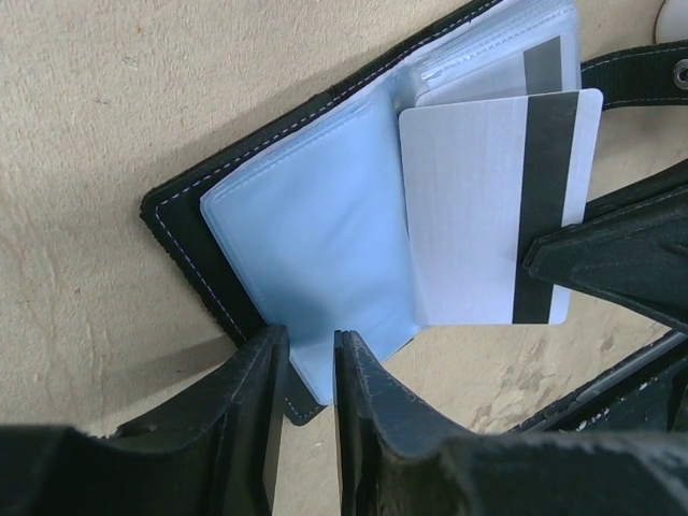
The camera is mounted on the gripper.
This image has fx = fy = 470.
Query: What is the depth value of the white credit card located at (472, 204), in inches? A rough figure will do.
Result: 6in
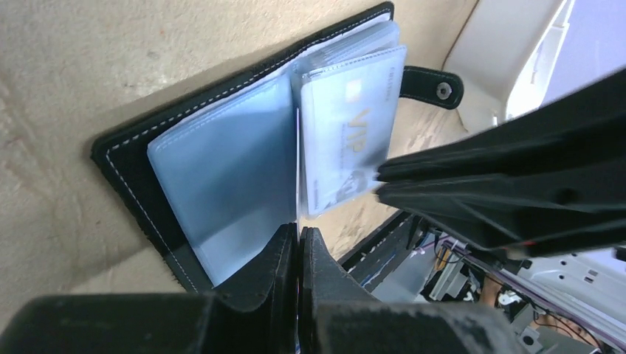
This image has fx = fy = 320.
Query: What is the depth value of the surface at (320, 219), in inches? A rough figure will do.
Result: 9in
